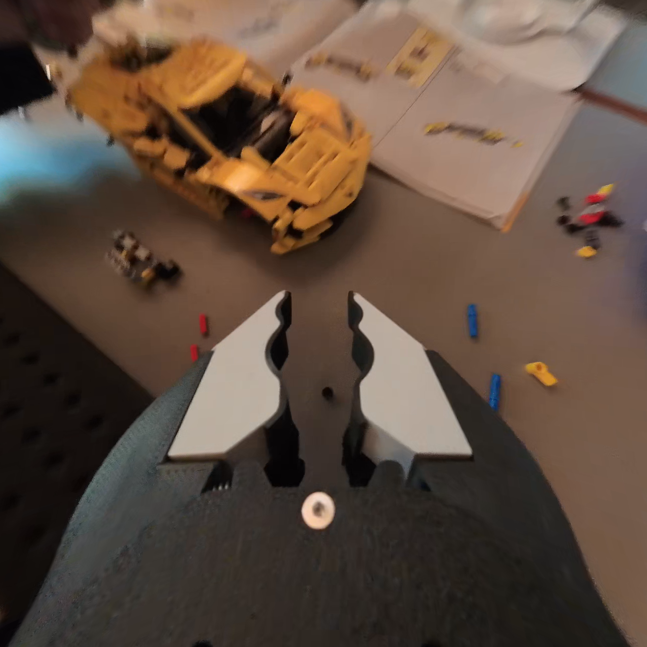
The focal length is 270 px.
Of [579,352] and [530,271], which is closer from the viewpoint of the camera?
[579,352]

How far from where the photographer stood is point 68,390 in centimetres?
16.5

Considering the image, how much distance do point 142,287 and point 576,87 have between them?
45.6 centimetres

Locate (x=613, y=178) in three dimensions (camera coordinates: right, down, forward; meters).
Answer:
(0.254, -0.127, 0.238)

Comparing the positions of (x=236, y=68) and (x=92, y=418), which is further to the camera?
(x=236, y=68)

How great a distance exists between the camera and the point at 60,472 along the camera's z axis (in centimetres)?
14.6

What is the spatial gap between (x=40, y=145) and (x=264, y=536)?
1.354ft

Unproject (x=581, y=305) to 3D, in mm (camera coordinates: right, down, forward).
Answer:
(189, -13, 198)

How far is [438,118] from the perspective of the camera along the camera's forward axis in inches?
10.46

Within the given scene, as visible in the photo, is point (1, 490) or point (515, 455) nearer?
point (515, 455)

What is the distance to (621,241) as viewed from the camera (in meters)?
0.216

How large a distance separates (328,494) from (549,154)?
0.343m

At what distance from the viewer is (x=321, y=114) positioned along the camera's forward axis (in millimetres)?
210

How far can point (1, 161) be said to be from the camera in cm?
26.4

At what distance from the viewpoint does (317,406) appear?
178 millimetres

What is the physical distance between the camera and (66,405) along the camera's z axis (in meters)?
0.161

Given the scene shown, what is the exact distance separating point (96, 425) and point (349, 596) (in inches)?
7.15

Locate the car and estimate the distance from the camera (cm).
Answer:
(224, 147), 20.5 cm
